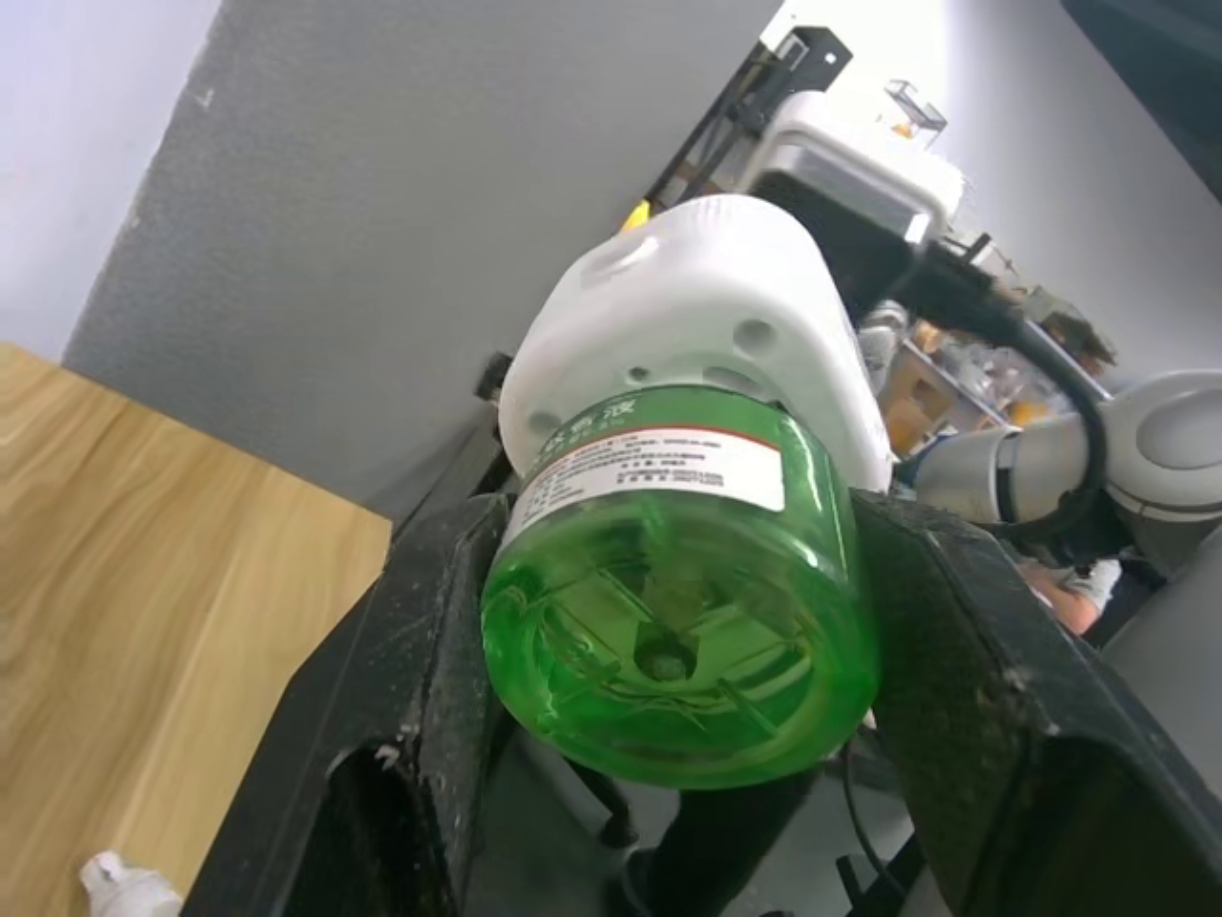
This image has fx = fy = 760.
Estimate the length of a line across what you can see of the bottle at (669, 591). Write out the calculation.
Physical size ≈ 4.9 cm
Edges: (632, 394), (708, 790)
Size in the image = sqrt((708 - 632)^2 + (790 - 394)^2) = 403 px
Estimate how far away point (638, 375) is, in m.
0.108
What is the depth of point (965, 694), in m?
0.065
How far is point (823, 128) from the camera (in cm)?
16.1
